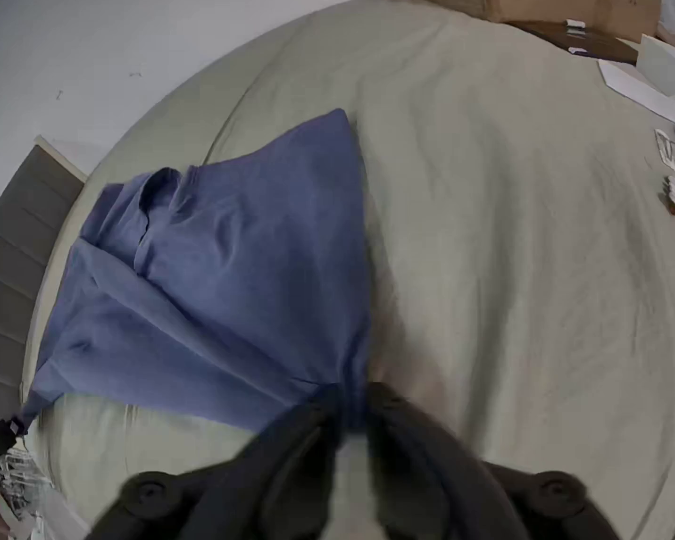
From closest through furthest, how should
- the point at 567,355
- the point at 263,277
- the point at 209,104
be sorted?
the point at 567,355 < the point at 263,277 < the point at 209,104

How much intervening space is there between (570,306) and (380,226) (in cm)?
10.7

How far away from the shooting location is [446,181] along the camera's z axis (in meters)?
0.14

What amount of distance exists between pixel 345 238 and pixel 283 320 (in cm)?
5.6

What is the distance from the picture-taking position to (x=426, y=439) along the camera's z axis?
0.06 meters

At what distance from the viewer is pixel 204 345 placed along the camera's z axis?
5.81 inches

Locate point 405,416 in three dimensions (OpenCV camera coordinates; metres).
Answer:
(0.022, 0.048, 0.077)

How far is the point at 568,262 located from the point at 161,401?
0.26m

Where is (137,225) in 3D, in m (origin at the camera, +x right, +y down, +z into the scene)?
(-0.232, -0.053, 0.253)

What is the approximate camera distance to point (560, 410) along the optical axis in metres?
0.07

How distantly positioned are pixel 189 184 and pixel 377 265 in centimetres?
20.2

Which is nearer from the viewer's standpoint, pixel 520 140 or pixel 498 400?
pixel 498 400

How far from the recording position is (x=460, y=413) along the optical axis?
0.09 m

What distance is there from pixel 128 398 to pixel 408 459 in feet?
0.69

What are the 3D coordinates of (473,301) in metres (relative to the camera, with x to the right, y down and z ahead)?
(0.062, 0.014, 0.110)

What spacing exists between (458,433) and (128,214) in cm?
39.2

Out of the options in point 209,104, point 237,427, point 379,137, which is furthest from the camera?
point 209,104

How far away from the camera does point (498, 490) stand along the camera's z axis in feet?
0.13

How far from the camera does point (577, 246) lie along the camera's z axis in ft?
0.33

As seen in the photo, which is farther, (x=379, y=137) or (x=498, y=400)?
(x=379, y=137)

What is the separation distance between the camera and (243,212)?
0.18m

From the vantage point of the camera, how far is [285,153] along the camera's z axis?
0.639 feet

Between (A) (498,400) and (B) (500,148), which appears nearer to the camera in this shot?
(A) (498,400)
